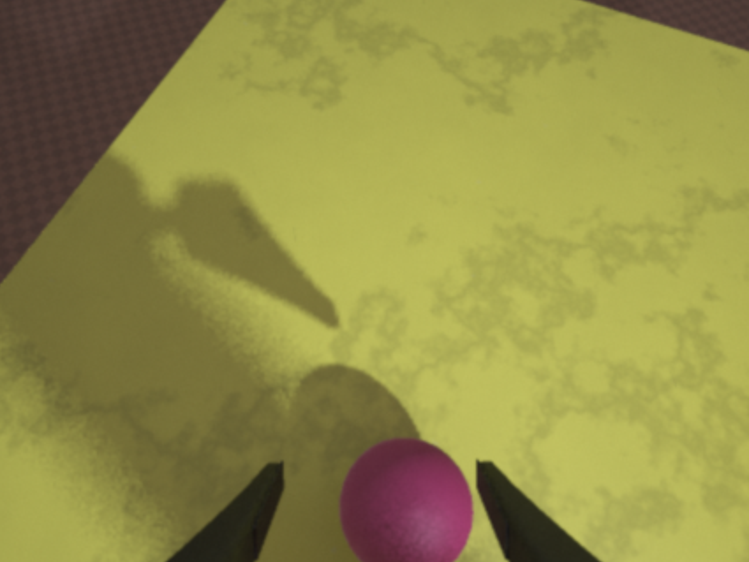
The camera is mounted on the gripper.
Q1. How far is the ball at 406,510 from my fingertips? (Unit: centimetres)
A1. Roughly 2.7 cm.

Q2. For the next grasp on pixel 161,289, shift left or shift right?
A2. Left.

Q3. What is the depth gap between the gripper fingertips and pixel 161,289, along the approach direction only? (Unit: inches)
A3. Roughly 4.5 in.

